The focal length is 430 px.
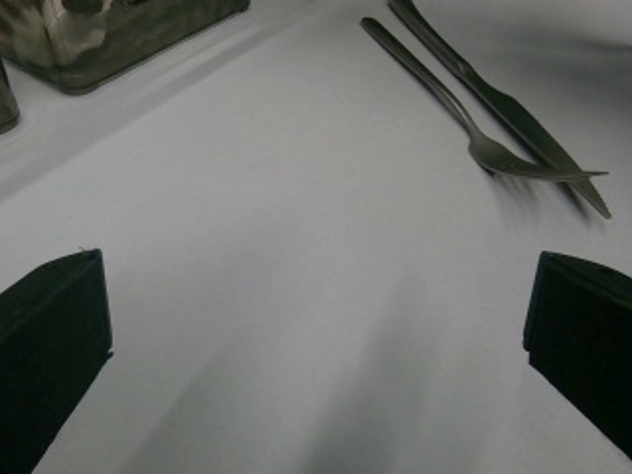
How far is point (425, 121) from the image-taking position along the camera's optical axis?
0.24m

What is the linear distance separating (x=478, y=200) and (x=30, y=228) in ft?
0.61

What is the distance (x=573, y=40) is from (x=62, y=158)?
0.37m

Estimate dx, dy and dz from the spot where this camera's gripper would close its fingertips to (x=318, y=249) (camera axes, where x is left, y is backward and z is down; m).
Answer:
(-0.001, -0.051, -0.003)

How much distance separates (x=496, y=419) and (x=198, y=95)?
18.7cm

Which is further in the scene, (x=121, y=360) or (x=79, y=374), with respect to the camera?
(x=121, y=360)

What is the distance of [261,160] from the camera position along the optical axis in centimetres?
19.0

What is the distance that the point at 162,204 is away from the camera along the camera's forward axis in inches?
6.43

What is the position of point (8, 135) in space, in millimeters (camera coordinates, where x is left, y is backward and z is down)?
(130, -169, -43)

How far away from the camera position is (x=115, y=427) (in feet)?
0.37

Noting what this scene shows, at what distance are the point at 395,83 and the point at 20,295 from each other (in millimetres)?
236

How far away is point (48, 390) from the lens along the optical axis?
0.06 m

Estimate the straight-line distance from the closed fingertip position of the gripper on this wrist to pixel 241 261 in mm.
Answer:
48

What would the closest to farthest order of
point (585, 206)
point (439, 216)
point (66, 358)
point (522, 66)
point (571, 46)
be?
1. point (66, 358)
2. point (439, 216)
3. point (585, 206)
4. point (522, 66)
5. point (571, 46)

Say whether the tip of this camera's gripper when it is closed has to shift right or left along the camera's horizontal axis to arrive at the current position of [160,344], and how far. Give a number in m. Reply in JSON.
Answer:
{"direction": "left", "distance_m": 0.047}

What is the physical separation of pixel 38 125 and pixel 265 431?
6.26 inches

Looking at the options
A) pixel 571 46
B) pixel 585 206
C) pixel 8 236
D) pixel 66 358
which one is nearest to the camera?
pixel 66 358

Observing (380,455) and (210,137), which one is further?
(210,137)

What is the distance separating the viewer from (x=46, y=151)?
0.17 m

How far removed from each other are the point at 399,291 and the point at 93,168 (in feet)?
0.43

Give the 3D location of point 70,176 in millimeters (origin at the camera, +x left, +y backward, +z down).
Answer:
(98, -162, -24)

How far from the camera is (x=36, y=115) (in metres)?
0.18

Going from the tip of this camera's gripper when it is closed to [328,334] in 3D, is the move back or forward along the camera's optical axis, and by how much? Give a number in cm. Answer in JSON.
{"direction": "forward", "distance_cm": 3.0}

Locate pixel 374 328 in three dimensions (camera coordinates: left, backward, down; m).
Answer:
(-0.020, -0.149, 0.031)

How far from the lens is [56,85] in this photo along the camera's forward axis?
191 mm

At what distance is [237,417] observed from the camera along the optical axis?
12.1cm

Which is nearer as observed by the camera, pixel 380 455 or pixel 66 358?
pixel 66 358
